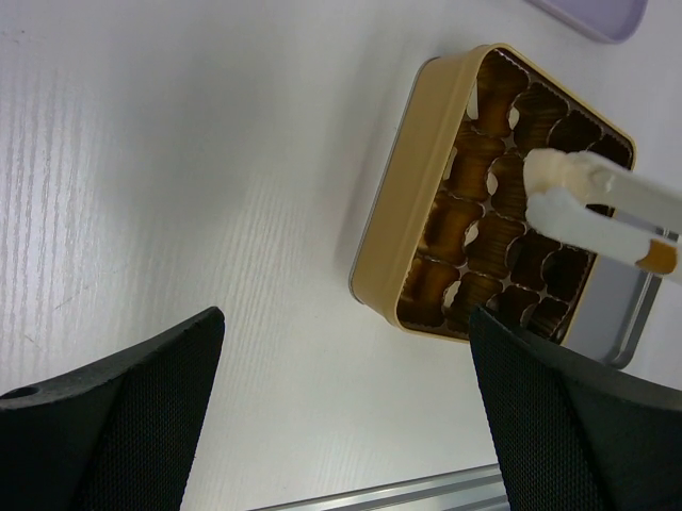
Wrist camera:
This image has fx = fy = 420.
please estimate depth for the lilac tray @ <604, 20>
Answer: ~34.6 cm.
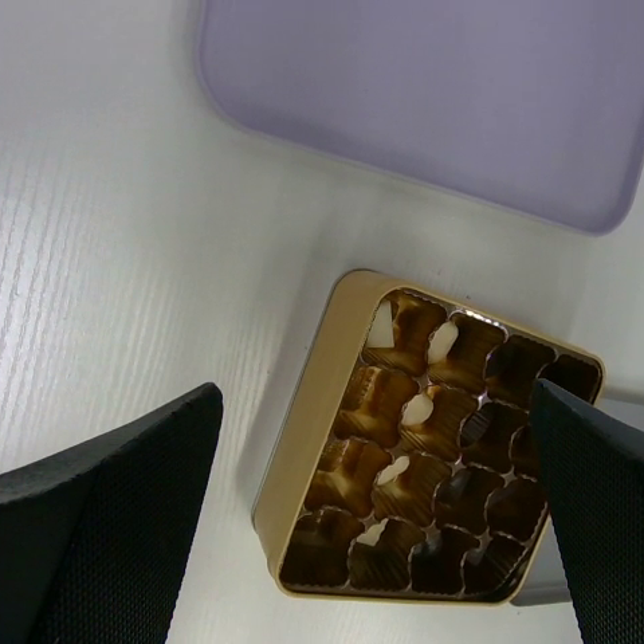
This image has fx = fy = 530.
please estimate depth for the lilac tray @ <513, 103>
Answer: ~33.1 cm.
